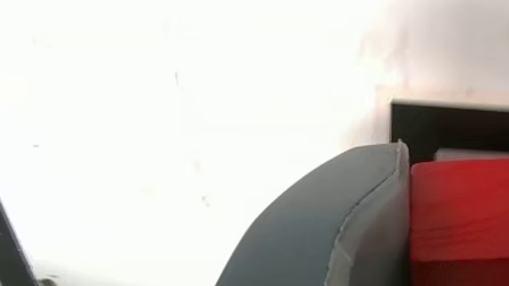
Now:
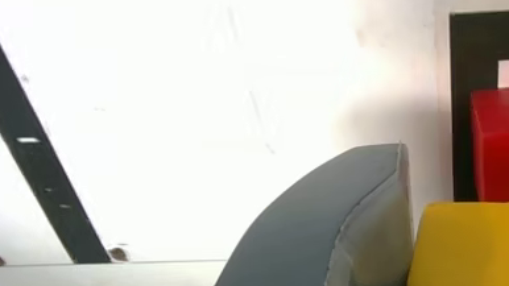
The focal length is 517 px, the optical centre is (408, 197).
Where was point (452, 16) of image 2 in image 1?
[394, 104]
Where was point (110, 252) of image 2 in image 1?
[40, 282]
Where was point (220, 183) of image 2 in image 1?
[156, 230]
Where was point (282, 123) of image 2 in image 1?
[221, 181]
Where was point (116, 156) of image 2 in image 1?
[54, 192]
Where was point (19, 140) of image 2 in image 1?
out of view
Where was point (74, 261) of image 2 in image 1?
out of view
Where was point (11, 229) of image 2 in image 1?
out of view
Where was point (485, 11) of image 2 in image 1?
[427, 103]
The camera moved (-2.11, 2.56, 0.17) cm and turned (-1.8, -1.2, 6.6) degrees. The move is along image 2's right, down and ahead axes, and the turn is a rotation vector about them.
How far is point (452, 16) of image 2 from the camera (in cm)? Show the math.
Match in image 1: (394, 104)
Lens distortion: small
Without the rotation = (394, 104) rotated by (1.8, 1.2, -6.6) degrees = (393, 89)
Shift in y = 89 - 16 = 73 px
Pixels from centre = 89 - 197 = -108 px
Depth = (focal length * move down - pixels from centre * move ahead) / shift = (517 * 2.56 - (-108) * 0.17) / 73 = (1323.52 - (-18.36)) / 73 = 1341.88 / 73 = 18.4 cm
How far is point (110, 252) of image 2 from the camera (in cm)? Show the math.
Match in image 1: (40, 282)
Lens distortion: too large to triangulate
Depth ≈ 25.0 cm
